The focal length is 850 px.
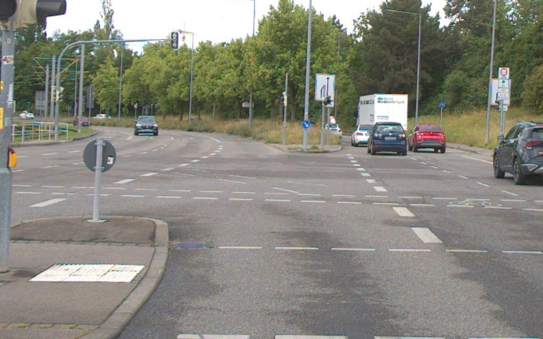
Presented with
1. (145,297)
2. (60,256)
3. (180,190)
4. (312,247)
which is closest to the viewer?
(145,297)

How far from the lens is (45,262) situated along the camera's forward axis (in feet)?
29.1

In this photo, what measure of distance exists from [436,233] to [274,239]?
228 cm

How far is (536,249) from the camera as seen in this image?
1016 cm

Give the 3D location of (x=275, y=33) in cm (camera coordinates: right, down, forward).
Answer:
(32, -955, 6241)

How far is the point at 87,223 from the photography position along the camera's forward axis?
1124cm

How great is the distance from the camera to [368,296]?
293 inches

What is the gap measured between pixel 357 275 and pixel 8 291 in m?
3.19

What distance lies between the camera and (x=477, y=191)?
19.5 m

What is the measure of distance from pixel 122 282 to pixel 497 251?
14.8 ft

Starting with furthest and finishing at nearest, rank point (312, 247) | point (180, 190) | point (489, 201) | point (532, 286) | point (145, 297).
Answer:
point (180, 190) → point (489, 201) → point (312, 247) → point (532, 286) → point (145, 297)

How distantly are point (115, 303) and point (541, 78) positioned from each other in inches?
2651

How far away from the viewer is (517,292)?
7619 millimetres

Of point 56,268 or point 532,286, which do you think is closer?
point 532,286

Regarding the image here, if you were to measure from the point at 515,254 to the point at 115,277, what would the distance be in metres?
4.58

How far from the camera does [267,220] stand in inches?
506

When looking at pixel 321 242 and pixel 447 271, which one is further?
pixel 321 242

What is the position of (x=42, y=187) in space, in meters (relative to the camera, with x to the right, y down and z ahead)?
(-4.85, 0.35, 18.61)

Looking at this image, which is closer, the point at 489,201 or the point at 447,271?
the point at 447,271

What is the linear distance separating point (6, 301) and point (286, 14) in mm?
56582

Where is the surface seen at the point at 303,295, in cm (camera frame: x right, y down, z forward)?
(29, 107, 761)

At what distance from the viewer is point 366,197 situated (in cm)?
1710

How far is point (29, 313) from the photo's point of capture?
6730mm
